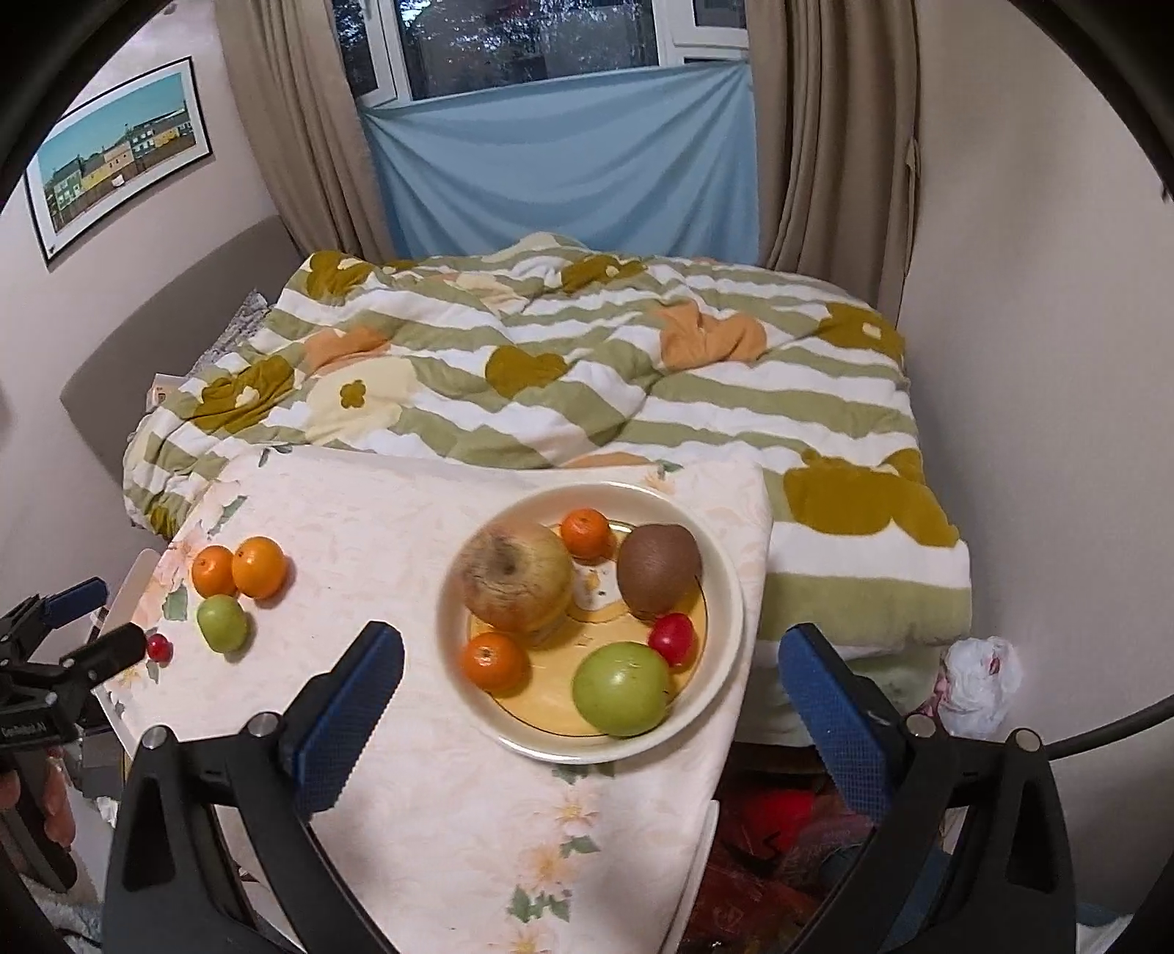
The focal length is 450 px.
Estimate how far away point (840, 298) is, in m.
0.91
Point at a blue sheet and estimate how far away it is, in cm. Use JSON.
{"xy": [573, 161], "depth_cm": 113.6}
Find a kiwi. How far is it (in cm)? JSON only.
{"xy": [656, 565], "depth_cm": 27.4}
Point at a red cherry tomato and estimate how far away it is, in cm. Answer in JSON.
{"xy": [672, 637], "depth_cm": 25.7}
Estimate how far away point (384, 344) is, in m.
0.94
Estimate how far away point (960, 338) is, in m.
0.64
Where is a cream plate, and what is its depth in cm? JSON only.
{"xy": [723, 579], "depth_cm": 27.6}
